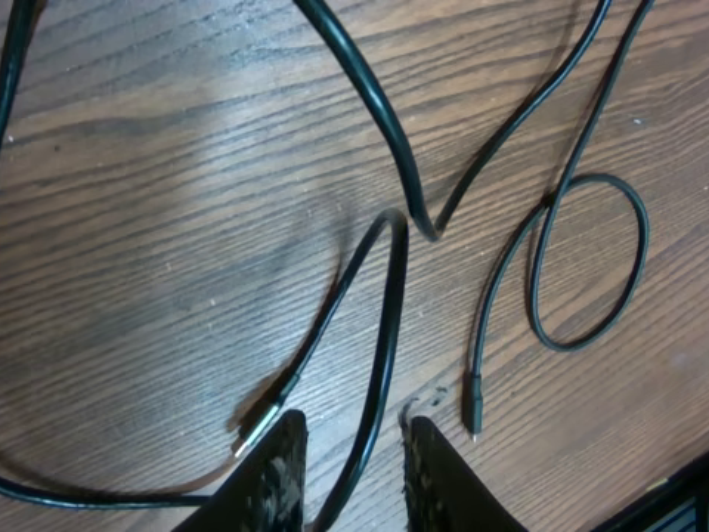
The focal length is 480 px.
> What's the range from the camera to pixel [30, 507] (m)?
0.197m.
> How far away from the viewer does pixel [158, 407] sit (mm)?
203mm.
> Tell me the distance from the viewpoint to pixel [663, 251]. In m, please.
0.283m.
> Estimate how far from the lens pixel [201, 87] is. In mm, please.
172mm.
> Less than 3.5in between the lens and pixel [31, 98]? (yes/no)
No.
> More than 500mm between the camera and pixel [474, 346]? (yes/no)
No.
